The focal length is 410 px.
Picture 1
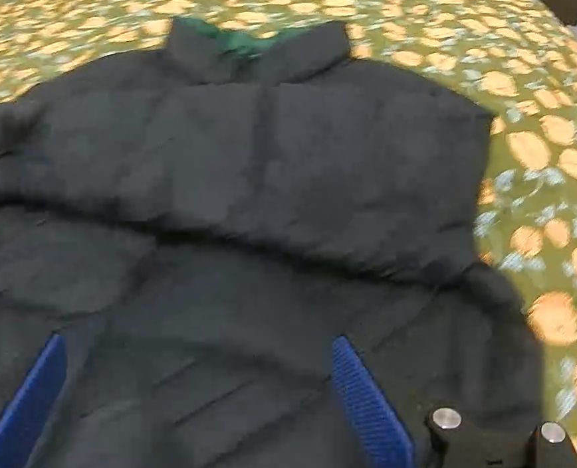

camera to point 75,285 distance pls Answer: 225 mm
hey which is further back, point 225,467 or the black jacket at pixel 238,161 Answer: the black jacket at pixel 238,161
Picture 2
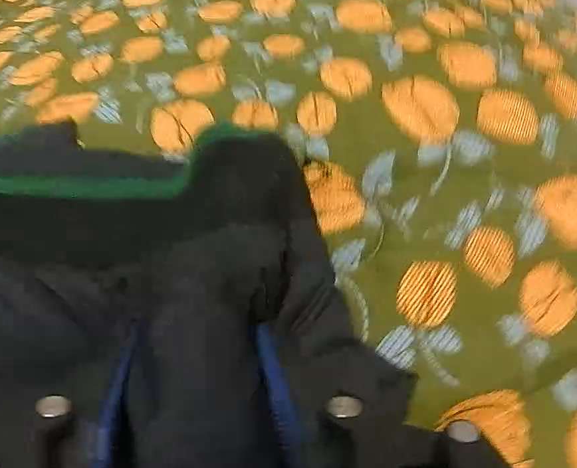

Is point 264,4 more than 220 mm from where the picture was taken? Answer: yes
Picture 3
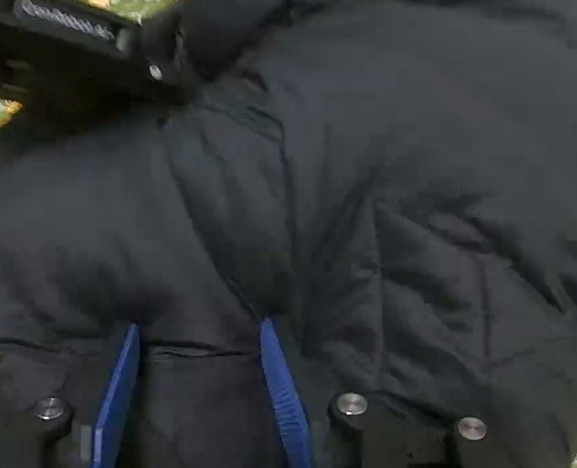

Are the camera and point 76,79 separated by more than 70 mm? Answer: yes
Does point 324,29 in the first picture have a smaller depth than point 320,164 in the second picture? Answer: no
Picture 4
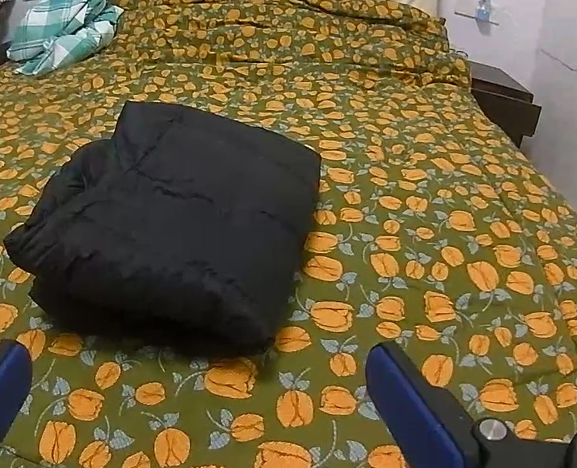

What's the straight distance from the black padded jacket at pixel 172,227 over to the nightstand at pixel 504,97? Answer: 1479 mm
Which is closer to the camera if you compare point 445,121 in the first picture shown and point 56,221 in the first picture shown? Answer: point 56,221 in the first picture shown
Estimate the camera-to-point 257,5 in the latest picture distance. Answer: 1356 mm
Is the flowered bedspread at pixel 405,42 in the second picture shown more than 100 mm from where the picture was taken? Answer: yes
